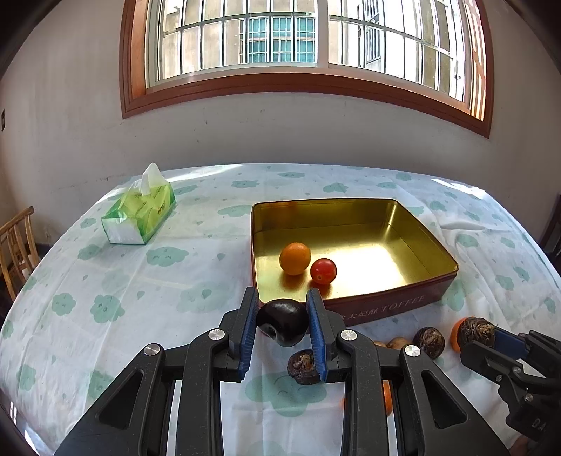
[request] What is the distance between the camera and point (419,77), in millimeters?
[reply] 619 millimetres
[request] how far between point (419,77) and the toffee tin @ (354,301)
Give it in millimeters.
[reply] 1063 millimetres
[request] Q: distance between point (308,381) and point (290,284), in millimeters?
[reply] 119 millimetres
[request] distance from point (137,149) to point (172,358), in millimeters?
[reply] 888 millimetres
